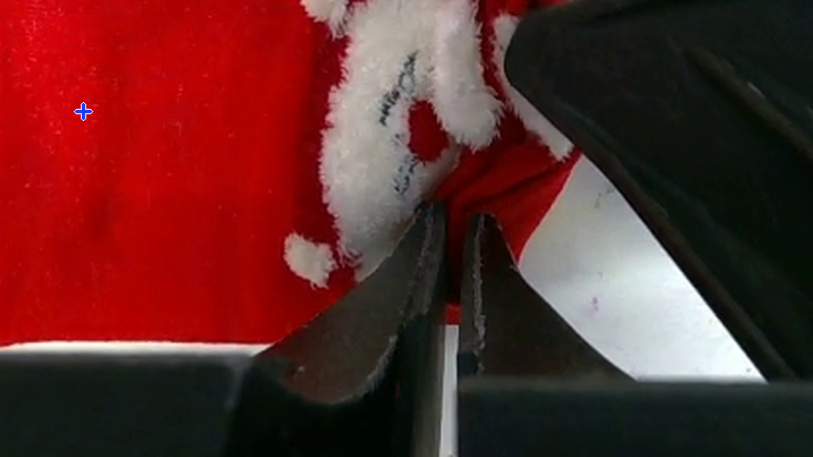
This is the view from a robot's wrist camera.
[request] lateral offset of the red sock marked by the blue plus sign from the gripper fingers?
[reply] left: 6.2 cm
